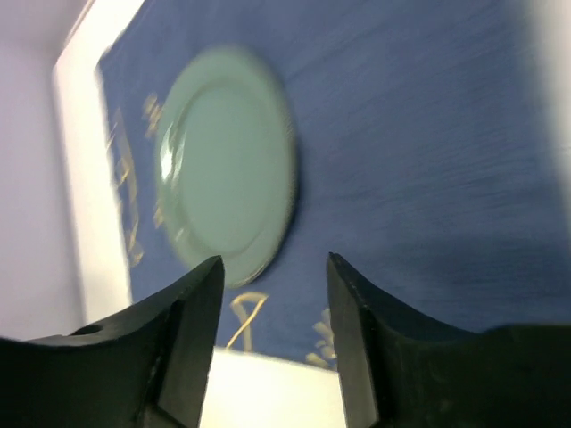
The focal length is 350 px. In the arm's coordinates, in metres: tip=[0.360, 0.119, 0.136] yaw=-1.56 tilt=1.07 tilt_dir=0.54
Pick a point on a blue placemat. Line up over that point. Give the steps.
Blue placemat: at (429, 177)
Where the gripper would land: (380, 245)
Offset right in the image ≈ 0.031 m
Offset up in the image ≈ 0.039 m
Image right, in the arm's axes = (cos(yaw), sin(yaw)) = (cos(-1.56), sin(-1.56)) = (0.011, -1.000)
Image up, in the arm's axes = (-sin(yaw), cos(yaw)) = (1.000, 0.011)
Move = offset right × image right + offset up × image up = 0.031 × (0.011, -1.000) + 0.039 × (1.000, 0.011) = (0.039, -0.031) m
Target = tip + move = (0.360, 0.119) + (0.039, -0.031) = (0.399, 0.088) m
Distance to move = √(0.039² + (-0.031)²) = 0.050 m
Already lined up (within 0.02 m)? 0.050 ≥ 0.02, so no
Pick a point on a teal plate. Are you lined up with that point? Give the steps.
Teal plate: at (227, 176)
Where the gripper would land: (380, 245)
Offset right in the image ≈ -0.144 m
Offset up in the image ≈ 0.053 m
Image right, in the arm's axes = (cos(yaw), sin(yaw)) = (cos(-1.56), sin(-1.56)) = (0.011, -1.000)
Image up, in the arm's axes = (-sin(yaw), cos(yaw)) = (1.000, 0.011)
Move = offset right × image right + offset up × image up = -0.144 × (0.011, -1.000) + 0.053 × (1.000, 0.011) = (0.051, 0.145) m
Target = tip + move = (0.360, 0.119) + (0.051, 0.145) = (0.411, 0.264) m
Distance to move = √(0.051² + 0.145²) = 0.154 m
Lined up (within 0.02 m)? 0.154 ≥ 0.02, so no
